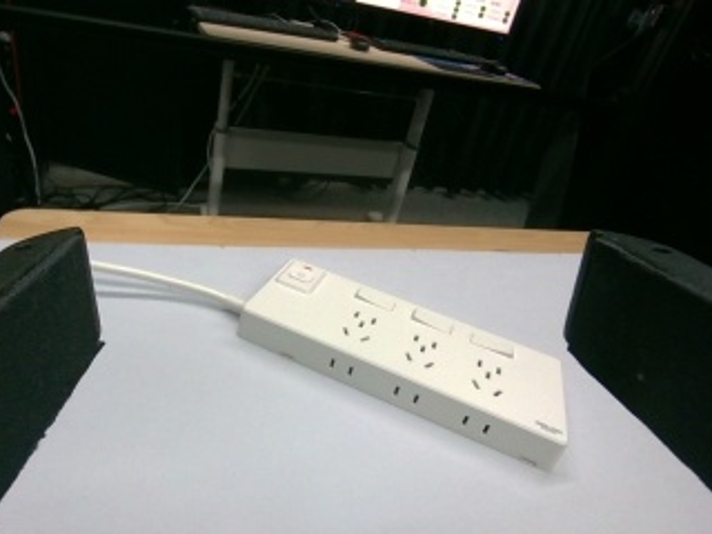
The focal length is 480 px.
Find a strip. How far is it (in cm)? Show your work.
Position in the image: (406, 361)
Edge pixels: (258, 291), (565, 421)
Size in pixels = sqrt((565 - 258)^2 + (421 - 291)^2) = 333 px
True size ≈ 21.5 cm
Distance = focal length * true size / size in pixels = 480 * 21.5 / 333 = 31.0 cm
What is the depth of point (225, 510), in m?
0.231
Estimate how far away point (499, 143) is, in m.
2.666
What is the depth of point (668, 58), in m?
1.145
